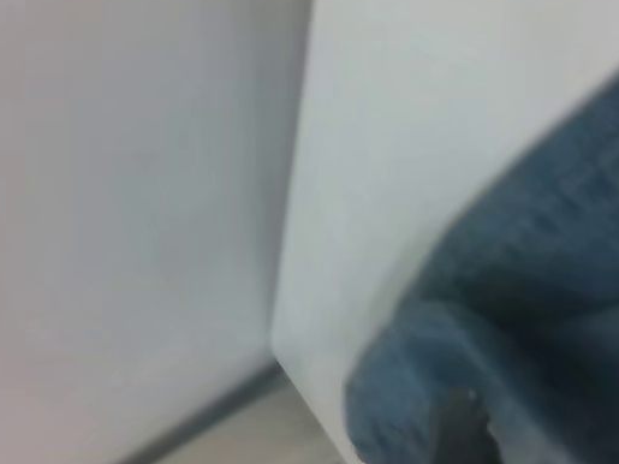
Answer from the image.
1. The surface at (474, 161) nearer to the lens than the surface at (224, 111)?
1) No 2) Yes
2)
2. Work out how far the surface at (89, 118) is from the camera's viewpoint.
1) 38 cm 2) 75 cm 3) 10 cm 4) 19 cm
1)
3. Between the surface at (67, 203) and the surface at (147, 263), which is further from where the shot was taken?
1) the surface at (147, 263) 2) the surface at (67, 203)
1)
4. How far does the camera sit from the surface at (339, 260)?
1) 49 cm 2) 25 cm 3) 13 cm
1)
